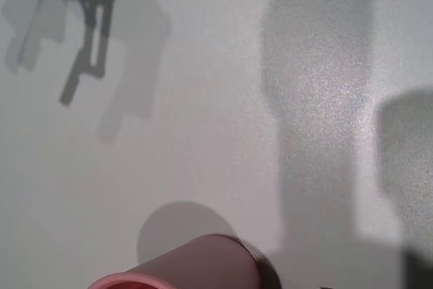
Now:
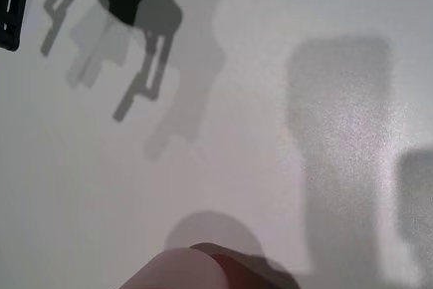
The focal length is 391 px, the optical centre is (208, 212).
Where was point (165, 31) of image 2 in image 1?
[104, 0]
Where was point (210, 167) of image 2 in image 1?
[169, 146]
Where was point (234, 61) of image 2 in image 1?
[181, 26]
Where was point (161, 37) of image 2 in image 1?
[100, 7]
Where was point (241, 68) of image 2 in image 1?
[189, 33]
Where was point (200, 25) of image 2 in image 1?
out of view
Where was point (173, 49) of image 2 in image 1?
[114, 19]
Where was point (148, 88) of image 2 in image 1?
[93, 65]
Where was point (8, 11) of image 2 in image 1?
out of view
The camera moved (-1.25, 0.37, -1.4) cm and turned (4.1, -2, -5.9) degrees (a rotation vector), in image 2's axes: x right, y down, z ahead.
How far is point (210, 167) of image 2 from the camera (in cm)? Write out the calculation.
In image 1: (169, 146)
Lens distortion: small
Corrected for the turn = (169, 146) rotated by (-4.1, 2, 5.9) degrees = (189, 172)
Disparity in x = 189 − 210 = -21 px
Pixels from centre = 189 − 208 = -19 px
Depth = (focal length × move right − pixels from centre × move ahead) ÷ disparity = (391 × (-1.25) − (-19) × (-1.4)) ÷ (-21) = (-488.75 − 26.6) ÷ (-21) = -515.35 ÷ (-21) = 24.5 cm
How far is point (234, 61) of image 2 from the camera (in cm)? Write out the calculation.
In image 1: (181, 26)
Lens distortion: small
Corrected for the turn = (181, 26) rotated by (-4.1, 2, 5.9) degrees = (213, 58)
Disparity in x = 213 − 234 = -21 px
Pixels from centre = 213 − 208 = 5 px
Depth = (focal length × move right − pixels from centre × move ahead) ÷ disparity = (391 × (-1.25) − 5 × (-1.4)) ÷ (-21) = (-488.75 − (-7)) ÷ (-21) = -481.75 ÷ (-21) = 22.9 cm
